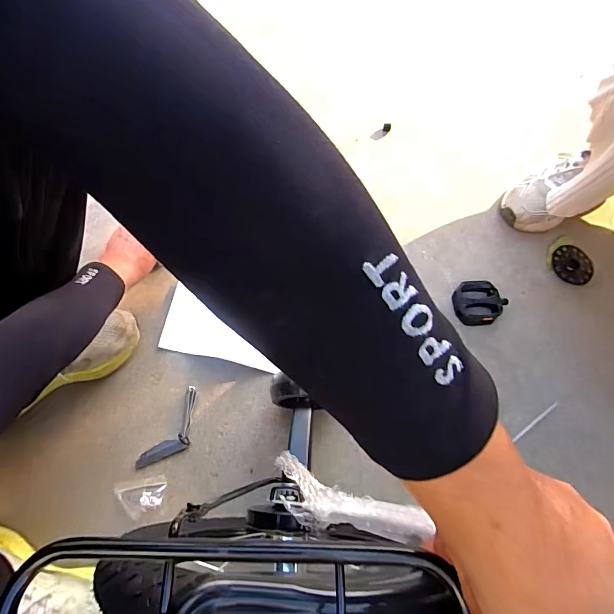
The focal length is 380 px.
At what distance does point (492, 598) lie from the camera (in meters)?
0.15

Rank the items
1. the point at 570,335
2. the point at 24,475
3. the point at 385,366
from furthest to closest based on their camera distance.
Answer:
the point at 570,335 > the point at 24,475 > the point at 385,366

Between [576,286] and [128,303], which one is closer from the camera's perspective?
[128,303]

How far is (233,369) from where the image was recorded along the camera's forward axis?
603 mm

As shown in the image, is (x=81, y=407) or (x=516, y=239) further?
(x=516, y=239)

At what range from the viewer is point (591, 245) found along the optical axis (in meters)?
0.73

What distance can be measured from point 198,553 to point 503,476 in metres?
0.15

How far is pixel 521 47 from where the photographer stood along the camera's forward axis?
1.68 m

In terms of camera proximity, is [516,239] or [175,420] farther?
[516,239]

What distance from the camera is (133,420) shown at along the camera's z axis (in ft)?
1.86

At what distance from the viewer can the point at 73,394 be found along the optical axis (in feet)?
1.88

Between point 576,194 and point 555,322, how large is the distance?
0.761 ft

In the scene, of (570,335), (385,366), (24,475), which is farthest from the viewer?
(570,335)

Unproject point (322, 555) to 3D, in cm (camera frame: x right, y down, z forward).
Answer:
(0.7, 12.4, 19.1)

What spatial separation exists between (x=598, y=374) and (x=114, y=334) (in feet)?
2.51

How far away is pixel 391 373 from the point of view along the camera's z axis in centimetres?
11.7

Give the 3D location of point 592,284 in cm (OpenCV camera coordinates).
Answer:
(50.2, -4.1, 70.6)

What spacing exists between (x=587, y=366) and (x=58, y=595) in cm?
80.9

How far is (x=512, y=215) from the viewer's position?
71.5cm

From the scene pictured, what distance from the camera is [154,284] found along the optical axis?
0.64 meters

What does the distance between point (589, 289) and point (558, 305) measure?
0.07m

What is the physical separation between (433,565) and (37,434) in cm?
58.6

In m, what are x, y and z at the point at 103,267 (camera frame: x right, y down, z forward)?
(-0.268, -0.052, 0.479)
